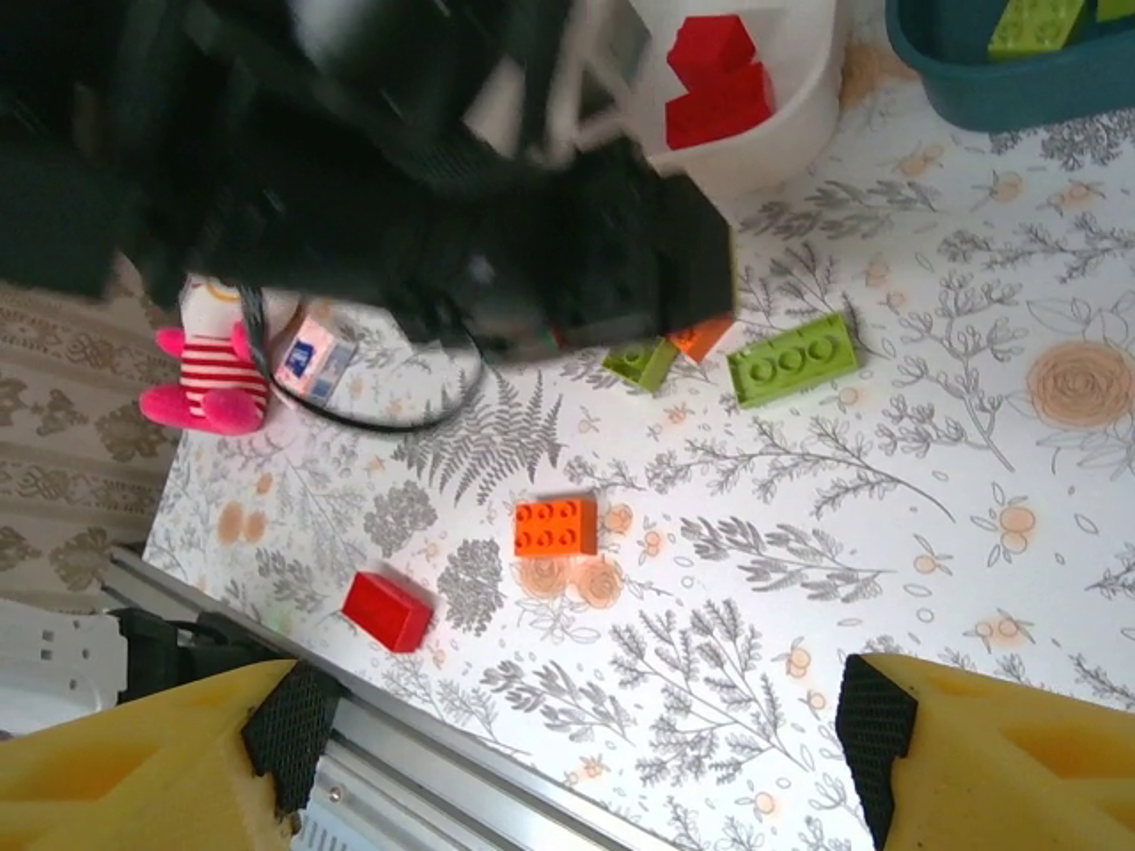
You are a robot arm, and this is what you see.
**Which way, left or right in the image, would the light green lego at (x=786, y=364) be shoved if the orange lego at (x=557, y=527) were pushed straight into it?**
right

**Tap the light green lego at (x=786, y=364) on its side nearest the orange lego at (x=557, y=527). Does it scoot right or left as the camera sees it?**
right

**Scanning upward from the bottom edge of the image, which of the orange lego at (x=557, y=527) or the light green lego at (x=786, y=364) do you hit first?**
the orange lego

